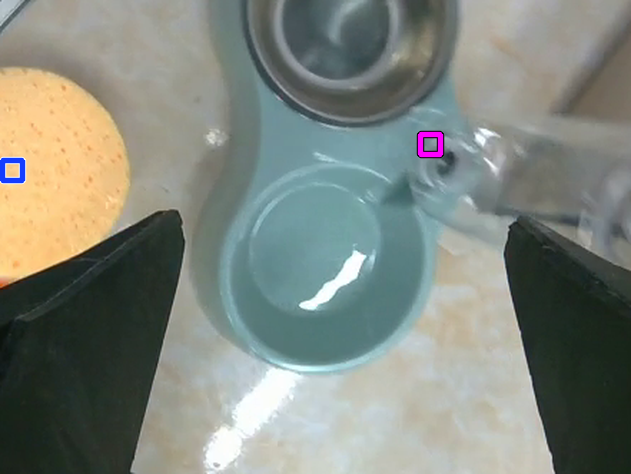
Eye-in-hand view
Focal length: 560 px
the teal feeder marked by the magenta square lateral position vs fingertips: right: 5.5 cm
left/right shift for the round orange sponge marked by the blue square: left: 16.4 cm
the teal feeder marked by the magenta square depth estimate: 34.2 cm
